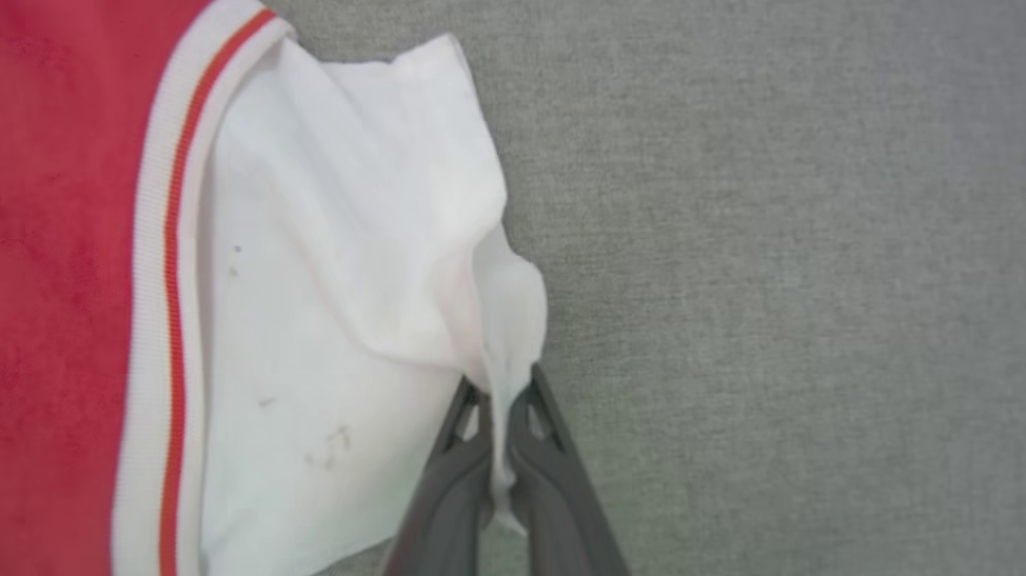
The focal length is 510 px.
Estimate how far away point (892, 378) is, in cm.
14.5
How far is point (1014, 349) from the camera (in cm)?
14.9
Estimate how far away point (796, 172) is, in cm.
14.3
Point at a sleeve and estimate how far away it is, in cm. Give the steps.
Location: (328, 316)
Edge pixels: (373, 544), (375, 61)
Apparent span = √((375 − 373)² + (544 − 61)²) = 483 px
True span ≈ 12.4 cm
Depth = focal length × true span / apparent span = 510 × 12.4 / 483 = 13.1 cm
